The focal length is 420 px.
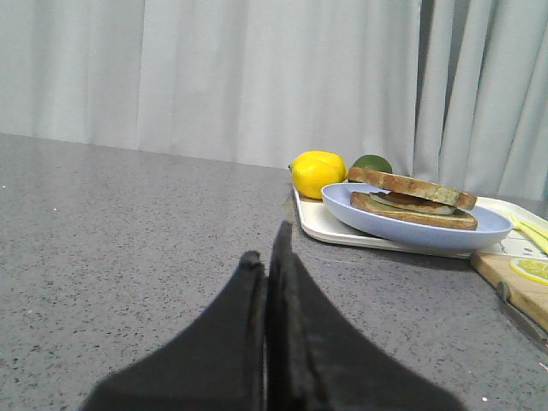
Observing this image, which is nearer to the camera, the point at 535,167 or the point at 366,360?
the point at 366,360

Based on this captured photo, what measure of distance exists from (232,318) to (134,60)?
2.425ft

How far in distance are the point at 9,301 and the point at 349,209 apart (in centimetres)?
31.2

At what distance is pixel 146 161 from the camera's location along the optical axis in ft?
2.336

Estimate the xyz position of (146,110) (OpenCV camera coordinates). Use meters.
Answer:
(-0.231, -0.138, 0.760)

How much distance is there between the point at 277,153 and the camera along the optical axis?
0.798 metres

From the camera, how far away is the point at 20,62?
733mm

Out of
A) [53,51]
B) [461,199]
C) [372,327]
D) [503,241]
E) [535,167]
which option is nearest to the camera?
[372,327]

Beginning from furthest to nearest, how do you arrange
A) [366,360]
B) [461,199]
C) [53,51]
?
[53,51], [461,199], [366,360]

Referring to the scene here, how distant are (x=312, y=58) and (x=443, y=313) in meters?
0.524

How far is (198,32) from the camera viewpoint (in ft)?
2.386

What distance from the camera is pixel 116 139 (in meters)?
0.776

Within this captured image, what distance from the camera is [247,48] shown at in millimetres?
739

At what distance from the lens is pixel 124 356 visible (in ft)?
0.826

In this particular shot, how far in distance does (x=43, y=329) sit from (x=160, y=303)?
76mm

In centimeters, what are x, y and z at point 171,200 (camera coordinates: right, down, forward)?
(-13.2, 1.8, 53.6)

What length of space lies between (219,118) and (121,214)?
34.8cm

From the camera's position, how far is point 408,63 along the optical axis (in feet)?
2.447

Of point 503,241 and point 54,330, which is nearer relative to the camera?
point 54,330

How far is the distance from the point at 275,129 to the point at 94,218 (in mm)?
413

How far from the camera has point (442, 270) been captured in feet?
1.438

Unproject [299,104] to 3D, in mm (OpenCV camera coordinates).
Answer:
(45, -151, 771)

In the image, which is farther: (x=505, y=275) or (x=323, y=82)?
(x=323, y=82)
